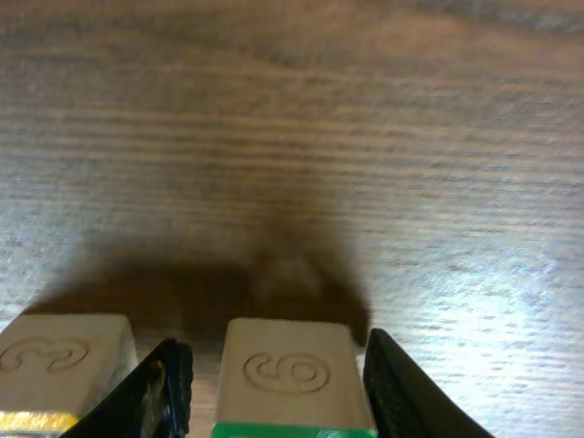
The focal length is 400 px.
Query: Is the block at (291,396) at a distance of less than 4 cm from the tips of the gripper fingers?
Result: Yes
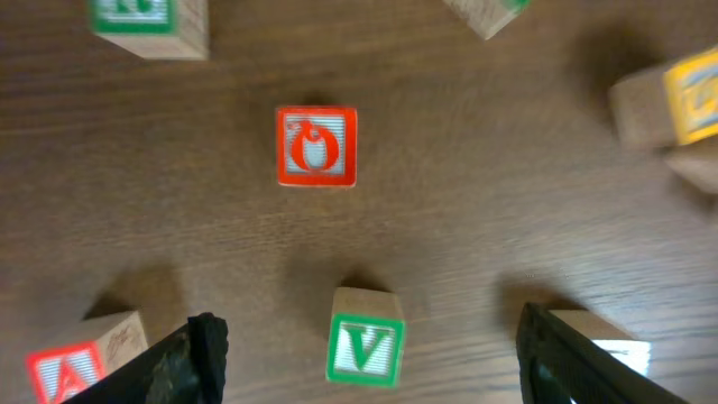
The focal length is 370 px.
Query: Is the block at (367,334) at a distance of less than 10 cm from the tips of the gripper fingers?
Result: Yes
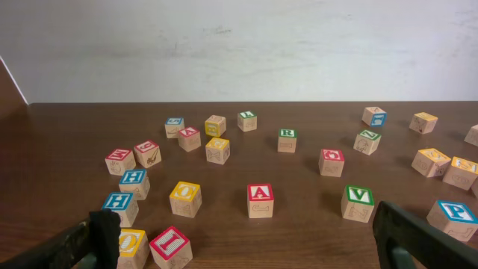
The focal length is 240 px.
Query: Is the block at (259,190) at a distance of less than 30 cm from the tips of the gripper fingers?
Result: Yes
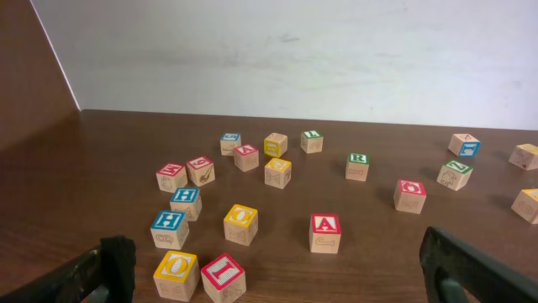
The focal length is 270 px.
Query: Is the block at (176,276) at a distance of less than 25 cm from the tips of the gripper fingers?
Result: Yes
